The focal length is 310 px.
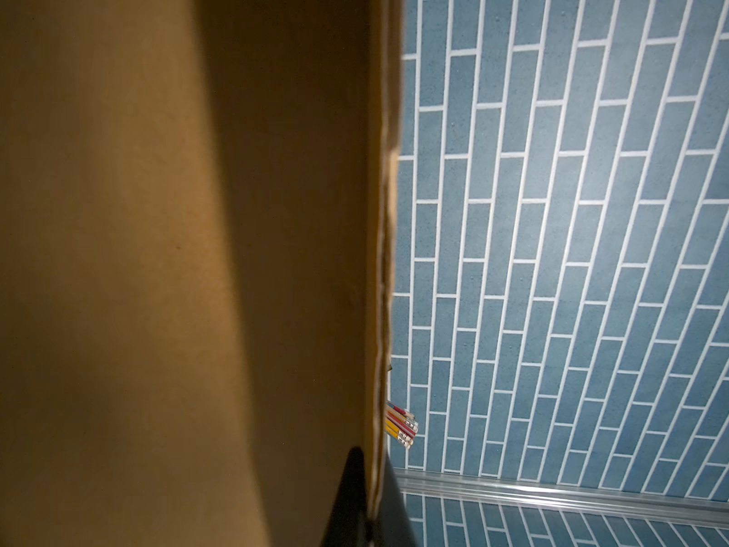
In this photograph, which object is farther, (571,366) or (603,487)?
(603,487)

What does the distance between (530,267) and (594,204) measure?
123 millimetres

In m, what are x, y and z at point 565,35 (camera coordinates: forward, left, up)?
(0.418, -0.263, 0.292)

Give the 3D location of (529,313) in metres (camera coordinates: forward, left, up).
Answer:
(0.547, -0.293, -0.068)

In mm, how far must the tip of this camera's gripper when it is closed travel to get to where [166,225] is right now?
99

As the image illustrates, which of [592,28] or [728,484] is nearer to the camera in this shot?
[592,28]

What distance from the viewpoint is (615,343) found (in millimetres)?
544

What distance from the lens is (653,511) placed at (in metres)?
0.630

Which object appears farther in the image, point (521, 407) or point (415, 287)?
point (521, 407)

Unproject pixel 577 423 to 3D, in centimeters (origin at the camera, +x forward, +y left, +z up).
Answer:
(61.0, -42.8, -28.3)

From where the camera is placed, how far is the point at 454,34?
439 mm

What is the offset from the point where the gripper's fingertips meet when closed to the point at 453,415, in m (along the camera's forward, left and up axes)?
(0.551, -0.190, -0.227)

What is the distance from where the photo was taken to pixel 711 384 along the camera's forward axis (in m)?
0.544

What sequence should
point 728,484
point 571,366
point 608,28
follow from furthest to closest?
point 728,484
point 571,366
point 608,28

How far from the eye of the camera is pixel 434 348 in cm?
59.6

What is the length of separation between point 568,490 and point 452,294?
1.689ft

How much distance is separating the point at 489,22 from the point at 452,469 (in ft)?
2.580

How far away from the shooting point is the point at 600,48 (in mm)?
416

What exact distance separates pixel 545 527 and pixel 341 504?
2.653 feet

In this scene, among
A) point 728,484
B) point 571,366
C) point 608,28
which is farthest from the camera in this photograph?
point 728,484

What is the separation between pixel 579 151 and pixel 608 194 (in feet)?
0.257

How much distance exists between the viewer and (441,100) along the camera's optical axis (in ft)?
1.522

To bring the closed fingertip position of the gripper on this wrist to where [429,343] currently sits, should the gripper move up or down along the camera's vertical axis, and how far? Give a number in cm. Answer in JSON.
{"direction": "down", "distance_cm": 7.4}

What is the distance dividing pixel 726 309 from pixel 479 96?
515mm

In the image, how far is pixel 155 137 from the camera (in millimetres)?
100

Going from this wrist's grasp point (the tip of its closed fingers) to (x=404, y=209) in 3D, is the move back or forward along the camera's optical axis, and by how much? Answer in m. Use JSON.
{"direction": "forward", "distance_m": 0.427}

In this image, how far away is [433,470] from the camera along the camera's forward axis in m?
0.703
